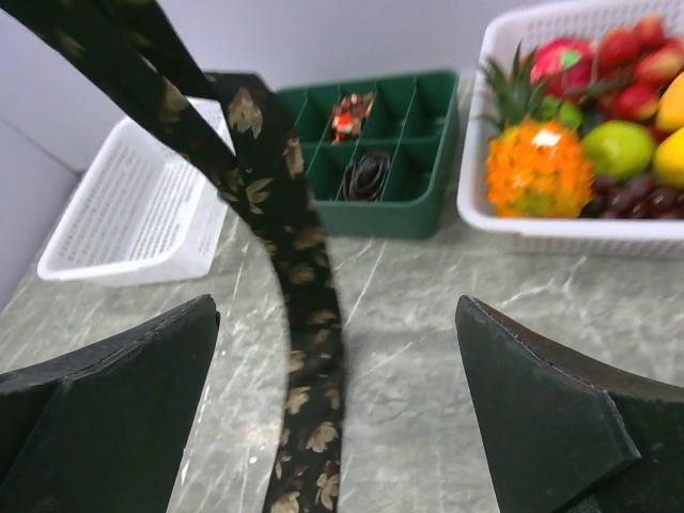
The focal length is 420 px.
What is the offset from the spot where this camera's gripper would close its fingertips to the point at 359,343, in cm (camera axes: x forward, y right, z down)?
(33.5, 1.6, 8.4)

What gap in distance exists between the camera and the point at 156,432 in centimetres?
10.4

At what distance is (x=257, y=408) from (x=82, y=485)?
0.432 m

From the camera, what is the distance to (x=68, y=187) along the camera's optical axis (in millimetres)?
944

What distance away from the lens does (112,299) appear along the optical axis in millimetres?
671

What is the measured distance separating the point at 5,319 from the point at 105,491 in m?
0.872

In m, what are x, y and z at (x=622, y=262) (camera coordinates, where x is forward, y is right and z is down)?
(0.431, 0.282, 0.008)

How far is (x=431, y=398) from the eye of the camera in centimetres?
42.5

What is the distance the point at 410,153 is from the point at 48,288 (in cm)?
68.0

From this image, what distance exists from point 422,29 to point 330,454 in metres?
0.575

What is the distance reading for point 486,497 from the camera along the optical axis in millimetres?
364

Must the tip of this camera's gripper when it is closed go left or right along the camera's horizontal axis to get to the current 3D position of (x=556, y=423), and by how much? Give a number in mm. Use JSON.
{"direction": "right", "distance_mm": 44}

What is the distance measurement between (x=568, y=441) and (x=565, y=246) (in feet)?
1.329

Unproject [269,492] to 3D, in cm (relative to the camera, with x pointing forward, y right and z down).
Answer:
(42.6, -8.2, 24.3)

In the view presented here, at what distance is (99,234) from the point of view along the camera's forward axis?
683mm

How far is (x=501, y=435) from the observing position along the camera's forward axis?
0.350ft

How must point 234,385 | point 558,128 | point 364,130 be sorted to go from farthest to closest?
point 364,130 > point 234,385 > point 558,128

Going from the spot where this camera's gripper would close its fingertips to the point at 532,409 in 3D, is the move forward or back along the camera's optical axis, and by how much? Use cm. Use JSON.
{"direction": "back", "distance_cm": 6.1}

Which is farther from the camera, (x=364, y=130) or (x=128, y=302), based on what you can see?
(x=128, y=302)

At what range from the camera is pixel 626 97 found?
1.445 feet

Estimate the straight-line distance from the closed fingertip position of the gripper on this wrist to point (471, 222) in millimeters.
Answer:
280

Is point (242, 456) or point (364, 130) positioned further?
point (364, 130)

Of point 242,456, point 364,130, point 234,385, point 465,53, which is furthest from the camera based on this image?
point 465,53

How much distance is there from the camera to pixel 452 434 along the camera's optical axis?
0.400 m

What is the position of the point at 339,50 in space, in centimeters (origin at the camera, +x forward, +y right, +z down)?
(65.0, -1.7, -31.7)

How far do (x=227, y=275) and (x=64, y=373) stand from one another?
55.0cm

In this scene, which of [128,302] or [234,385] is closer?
[234,385]
